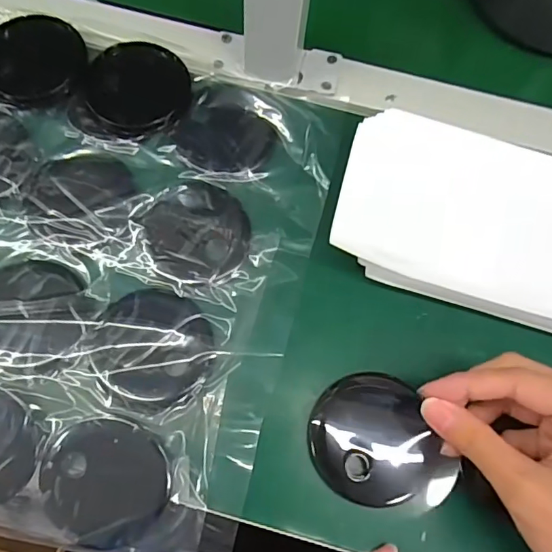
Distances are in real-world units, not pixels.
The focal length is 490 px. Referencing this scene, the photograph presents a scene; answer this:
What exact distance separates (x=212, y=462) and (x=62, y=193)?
20.7 centimetres

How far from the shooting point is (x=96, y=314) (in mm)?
309

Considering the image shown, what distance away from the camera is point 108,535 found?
0.278 meters

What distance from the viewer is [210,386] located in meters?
0.304

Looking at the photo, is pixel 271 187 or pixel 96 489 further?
pixel 271 187

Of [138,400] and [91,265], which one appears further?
[91,265]

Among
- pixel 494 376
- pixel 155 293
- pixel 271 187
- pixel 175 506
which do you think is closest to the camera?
pixel 494 376

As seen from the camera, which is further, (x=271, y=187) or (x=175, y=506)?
(x=271, y=187)

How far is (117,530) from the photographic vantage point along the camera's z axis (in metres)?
0.277

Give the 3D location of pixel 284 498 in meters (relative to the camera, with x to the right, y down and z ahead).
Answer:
(0.005, 0.133, 0.290)

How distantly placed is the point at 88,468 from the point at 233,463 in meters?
0.086

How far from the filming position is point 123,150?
35.0cm

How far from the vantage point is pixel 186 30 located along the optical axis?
38.4 cm

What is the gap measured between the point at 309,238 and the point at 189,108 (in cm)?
13.2

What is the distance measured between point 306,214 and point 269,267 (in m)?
0.050

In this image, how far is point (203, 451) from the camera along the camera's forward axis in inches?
11.66

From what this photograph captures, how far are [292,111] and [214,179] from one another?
8.0 cm

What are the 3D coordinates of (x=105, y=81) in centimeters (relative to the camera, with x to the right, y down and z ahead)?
(-12.6, -14.4, 36.1)

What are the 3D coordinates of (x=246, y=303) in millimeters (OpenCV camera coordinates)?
(-20, 19, 326)

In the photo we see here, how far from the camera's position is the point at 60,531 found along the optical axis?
0.278 m

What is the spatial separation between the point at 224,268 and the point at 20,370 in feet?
0.462

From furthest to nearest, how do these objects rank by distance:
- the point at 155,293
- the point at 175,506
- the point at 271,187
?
the point at 271,187, the point at 155,293, the point at 175,506

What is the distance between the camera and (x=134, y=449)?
0.929ft
